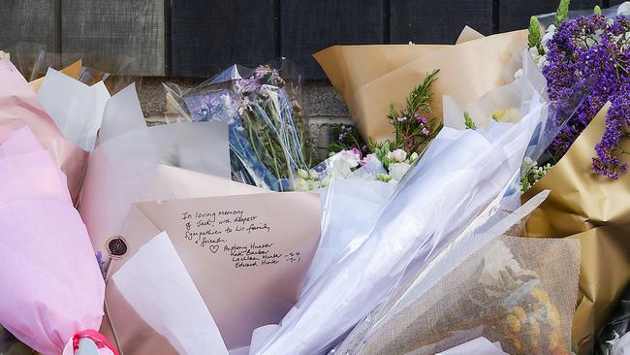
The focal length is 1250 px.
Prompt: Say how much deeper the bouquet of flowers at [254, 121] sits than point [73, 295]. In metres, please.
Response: 0.44

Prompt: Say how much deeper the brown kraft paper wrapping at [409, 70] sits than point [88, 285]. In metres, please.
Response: 0.55

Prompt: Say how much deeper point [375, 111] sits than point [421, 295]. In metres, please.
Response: 0.56

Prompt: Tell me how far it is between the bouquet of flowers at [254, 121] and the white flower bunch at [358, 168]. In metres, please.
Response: 0.19

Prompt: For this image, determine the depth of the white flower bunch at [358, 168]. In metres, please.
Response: 2.02

